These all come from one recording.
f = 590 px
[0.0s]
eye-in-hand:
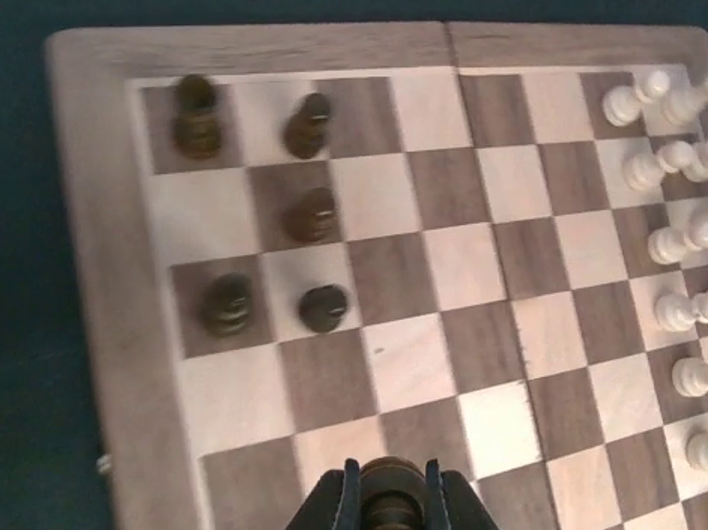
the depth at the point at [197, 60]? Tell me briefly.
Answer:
211 millimetres, roughly.
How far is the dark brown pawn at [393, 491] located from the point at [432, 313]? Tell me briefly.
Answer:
Estimated: 126 millimetres.
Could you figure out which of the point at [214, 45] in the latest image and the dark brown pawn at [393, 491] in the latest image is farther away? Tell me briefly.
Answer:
The point at [214, 45] in the latest image.
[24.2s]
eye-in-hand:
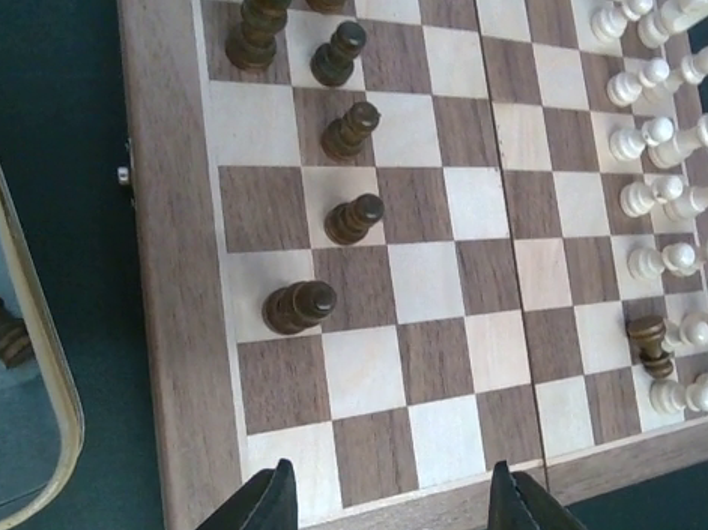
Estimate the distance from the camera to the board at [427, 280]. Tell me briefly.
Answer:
Around 228 millimetres.
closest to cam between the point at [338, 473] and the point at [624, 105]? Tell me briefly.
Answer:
The point at [338, 473] is nearer the lens.
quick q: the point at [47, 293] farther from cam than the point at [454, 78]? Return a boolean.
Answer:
false
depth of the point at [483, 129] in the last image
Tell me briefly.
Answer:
Approximately 251 millimetres.
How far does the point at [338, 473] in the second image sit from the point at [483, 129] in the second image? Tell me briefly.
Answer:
I get 151 millimetres.
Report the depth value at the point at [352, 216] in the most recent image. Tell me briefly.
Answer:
I'd estimate 198 millimetres.
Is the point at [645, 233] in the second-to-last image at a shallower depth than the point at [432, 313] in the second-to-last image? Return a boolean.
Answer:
false
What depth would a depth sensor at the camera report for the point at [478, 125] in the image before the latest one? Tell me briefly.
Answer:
About 234 millimetres.
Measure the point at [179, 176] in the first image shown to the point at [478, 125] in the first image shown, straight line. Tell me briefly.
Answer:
About 115 millimetres.
